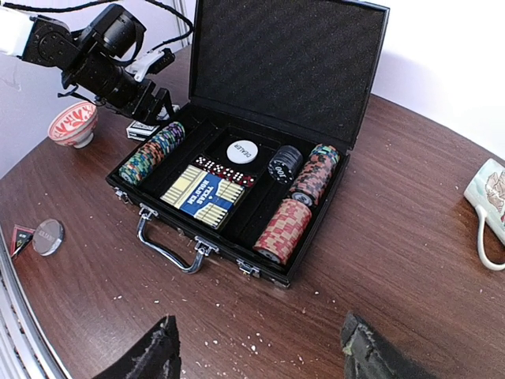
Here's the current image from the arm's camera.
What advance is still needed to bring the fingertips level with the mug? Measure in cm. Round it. approx. 19 centimeters
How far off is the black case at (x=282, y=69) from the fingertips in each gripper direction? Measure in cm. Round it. right 4 centimeters / up 10 centimeters / forward 34 centimeters
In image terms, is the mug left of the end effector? no
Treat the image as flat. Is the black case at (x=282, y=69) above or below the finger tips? above
